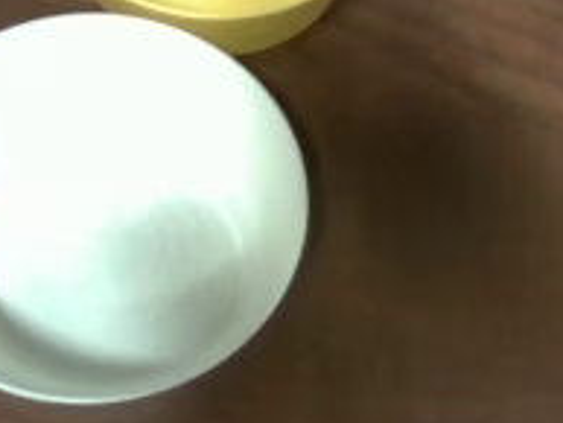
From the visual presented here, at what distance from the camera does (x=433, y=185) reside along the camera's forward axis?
0.343 metres

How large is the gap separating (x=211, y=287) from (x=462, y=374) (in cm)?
8.9

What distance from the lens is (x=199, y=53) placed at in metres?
0.303

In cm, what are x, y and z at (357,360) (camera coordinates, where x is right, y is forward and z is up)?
(2.6, 31.8, -5.0)

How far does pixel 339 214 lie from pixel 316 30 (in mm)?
73

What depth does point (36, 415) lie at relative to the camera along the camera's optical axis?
1.006 ft

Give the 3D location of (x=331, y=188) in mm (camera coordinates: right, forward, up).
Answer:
(19, 340, 8)

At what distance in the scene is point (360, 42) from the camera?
0.362 meters

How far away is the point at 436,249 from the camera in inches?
13.14

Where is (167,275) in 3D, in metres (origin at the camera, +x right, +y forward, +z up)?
(-0.036, 0.322, -0.022)

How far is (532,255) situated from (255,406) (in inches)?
4.43

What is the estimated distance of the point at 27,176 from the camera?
32.5cm

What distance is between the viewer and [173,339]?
0.314 metres

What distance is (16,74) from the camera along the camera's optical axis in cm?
30.6

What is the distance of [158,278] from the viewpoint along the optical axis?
1.056ft
